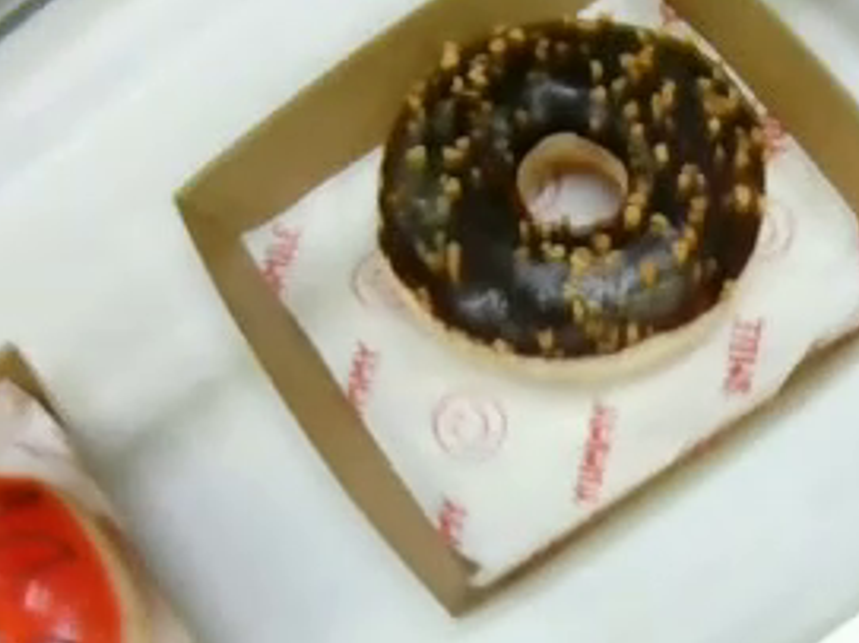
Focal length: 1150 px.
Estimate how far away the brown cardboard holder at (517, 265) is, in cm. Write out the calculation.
True size ≈ 15.3 cm
Edge pixels: (299, 421), (813, 55)
Size in the image = √((813 − 299)² + (421 − 55)²) = 631 px
Distance = focal length × true size ÷ size in the image = 1150 × 15.3 ÷ 631 = 27.9 cm
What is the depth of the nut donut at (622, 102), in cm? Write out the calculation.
True size ≈ 8.8 cm
Edge pixels: (381, 190), (762, 190)
Size in the image = 762 − 381 = 381 px
Distance = focal length × true size ÷ size in the image = 1150 × 8.8 ÷ 381 = 26.6 cm
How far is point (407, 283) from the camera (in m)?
0.263
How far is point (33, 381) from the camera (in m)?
0.280
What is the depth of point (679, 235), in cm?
24.9
